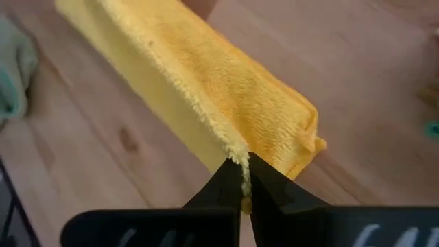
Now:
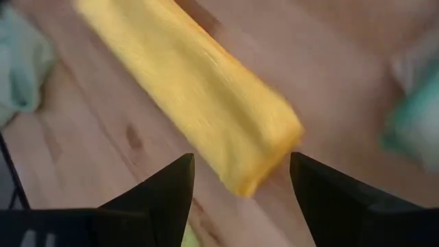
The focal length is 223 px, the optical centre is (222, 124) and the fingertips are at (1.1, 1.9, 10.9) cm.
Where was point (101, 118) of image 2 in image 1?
[92, 121]
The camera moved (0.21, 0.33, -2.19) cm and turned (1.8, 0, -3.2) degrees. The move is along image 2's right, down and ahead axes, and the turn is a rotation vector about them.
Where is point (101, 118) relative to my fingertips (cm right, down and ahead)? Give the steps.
Same point in image 1: (92, 121)
Lens distortion: small
With the camera's turn undone = (92, 121) rotated by (-1.8, 0, 3.2) degrees = (92, 121)
Disparity in x = 92 - 101 = -9 px, too small to triangulate
Depth by eye: about 27.7 cm
Right of the camera: about -15.2 cm
Down from the camera: about -0.8 cm
From the fingertips = (right, down, depth) - fingertips = (-15.2, -0.8, 27.7) - (1.1, 1.9, 10.9) = (-16.3, -2.7, 16.8) cm
Between the fingers? no
